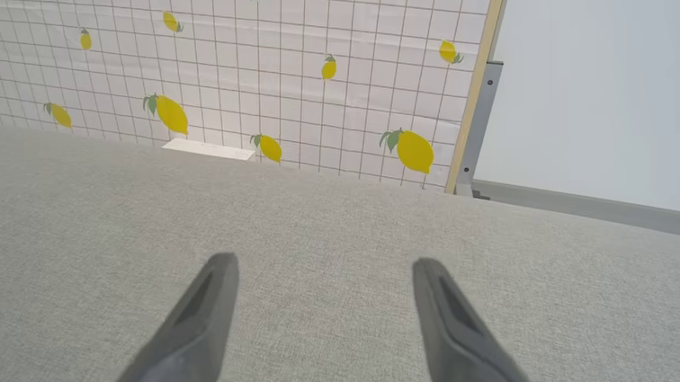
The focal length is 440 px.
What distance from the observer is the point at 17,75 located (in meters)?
1.108

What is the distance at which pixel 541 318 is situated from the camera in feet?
1.059

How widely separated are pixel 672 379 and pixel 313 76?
2.633 feet

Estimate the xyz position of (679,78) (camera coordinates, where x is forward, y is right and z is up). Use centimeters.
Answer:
(92.9, 66.7, 22.0)

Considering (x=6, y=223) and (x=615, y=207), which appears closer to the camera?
(x=6, y=223)

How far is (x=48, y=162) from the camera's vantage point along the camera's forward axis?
1.553 feet

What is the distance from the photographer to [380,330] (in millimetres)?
298

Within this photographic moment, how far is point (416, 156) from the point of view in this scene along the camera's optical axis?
3.225 ft

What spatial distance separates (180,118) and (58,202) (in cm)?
70.6

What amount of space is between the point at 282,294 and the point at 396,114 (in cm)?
69.2

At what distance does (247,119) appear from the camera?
3.389ft

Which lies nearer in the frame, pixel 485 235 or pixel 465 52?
pixel 485 235

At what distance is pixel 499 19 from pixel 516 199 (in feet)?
1.485

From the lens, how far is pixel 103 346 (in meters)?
0.266

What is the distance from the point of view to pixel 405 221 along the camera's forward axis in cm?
42.6

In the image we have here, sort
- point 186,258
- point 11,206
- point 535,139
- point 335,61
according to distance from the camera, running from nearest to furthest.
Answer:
point 186,258
point 11,206
point 335,61
point 535,139

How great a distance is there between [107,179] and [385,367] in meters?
0.343

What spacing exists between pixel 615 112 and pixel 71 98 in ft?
4.155

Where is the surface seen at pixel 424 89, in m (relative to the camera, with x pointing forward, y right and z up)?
(0.917, 0.166, 0.200)

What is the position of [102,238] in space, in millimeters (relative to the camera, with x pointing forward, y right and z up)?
(356, -196, -39)

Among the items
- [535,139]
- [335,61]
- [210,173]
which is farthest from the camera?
[535,139]

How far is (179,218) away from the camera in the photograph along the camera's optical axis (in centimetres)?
39.0

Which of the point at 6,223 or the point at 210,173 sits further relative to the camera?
the point at 210,173
